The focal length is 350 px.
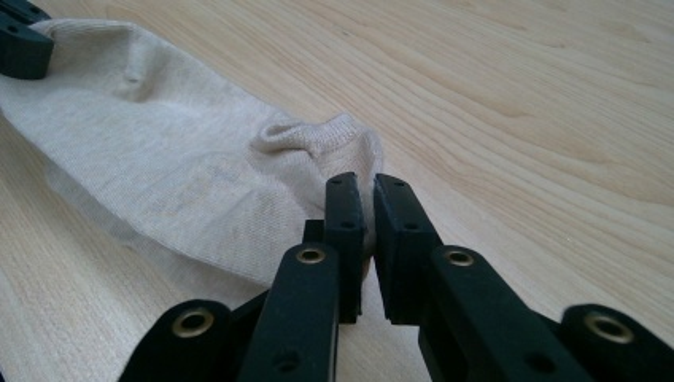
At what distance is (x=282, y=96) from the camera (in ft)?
0.68

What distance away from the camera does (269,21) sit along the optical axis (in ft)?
0.84

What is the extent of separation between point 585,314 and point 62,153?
0.509 feet

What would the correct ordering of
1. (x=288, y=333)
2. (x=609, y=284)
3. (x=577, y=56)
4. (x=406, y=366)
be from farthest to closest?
(x=577, y=56) > (x=609, y=284) > (x=406, y=366) > (x=288, y=333)

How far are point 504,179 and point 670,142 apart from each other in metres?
0.12

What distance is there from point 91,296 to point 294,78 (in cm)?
15.7

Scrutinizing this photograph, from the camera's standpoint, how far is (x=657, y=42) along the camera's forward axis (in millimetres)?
275

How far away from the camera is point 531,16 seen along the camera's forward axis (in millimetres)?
286

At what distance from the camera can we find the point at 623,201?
0.18 m

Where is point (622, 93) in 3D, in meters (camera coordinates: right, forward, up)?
(0.194, 0.232, 0.066)

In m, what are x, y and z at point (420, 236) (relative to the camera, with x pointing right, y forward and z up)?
(0.018, 0.073, -0.010)

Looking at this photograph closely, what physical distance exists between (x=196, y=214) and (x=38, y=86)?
0.09m

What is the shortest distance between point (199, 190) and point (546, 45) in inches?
10.81

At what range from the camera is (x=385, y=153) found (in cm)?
18.6

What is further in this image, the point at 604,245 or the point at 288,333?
the point at 604,245

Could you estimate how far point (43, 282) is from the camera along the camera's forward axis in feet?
0.44

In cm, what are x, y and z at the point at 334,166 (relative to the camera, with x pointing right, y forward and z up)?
(-0.1, 12.0, 0.8)

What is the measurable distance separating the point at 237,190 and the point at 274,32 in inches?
6.67

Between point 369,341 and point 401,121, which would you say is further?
point 401,121

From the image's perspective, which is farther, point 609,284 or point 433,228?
point 609,284

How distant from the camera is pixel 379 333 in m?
0.13

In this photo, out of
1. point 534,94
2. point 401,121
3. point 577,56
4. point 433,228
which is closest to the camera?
point 433,228

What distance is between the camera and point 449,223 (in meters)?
0.16
